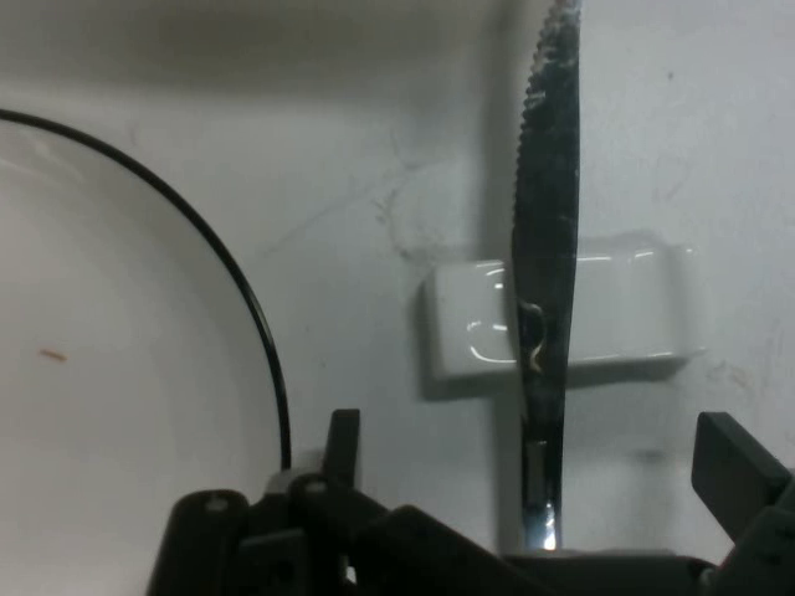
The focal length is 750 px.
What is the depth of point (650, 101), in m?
0.226
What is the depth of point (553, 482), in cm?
20.1
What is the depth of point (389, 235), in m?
0.216
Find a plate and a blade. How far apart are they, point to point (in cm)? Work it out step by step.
Plate: pixel (142, 385), depth ≈ 20.4 cm
Blade: pixel (548, 174), depth ≈ 21.1 cm
Offset in the image plane ≈ 12.6 cm
Depth offset = 21.1 − 20.4 = 0.7 cm
Distance = √(offset in the image plane² + depth offset²) = √(12.6² + 0.7²) = 12.6 cm
